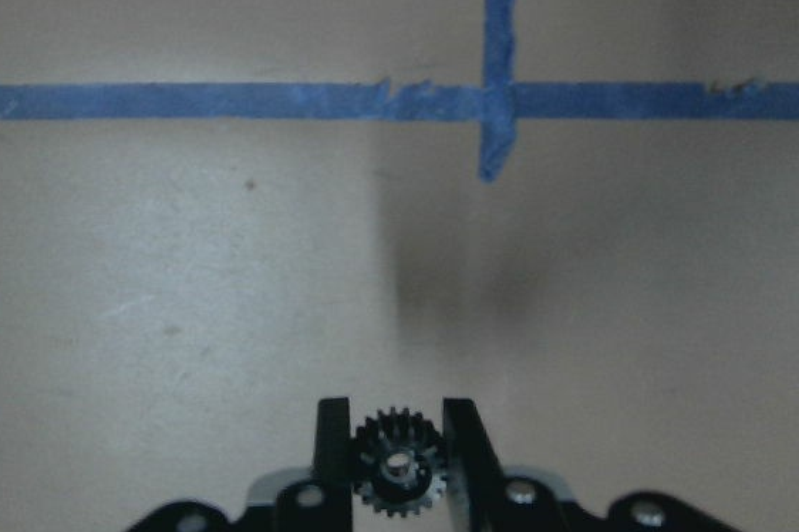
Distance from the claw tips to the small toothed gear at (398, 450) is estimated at 1.5 cm.
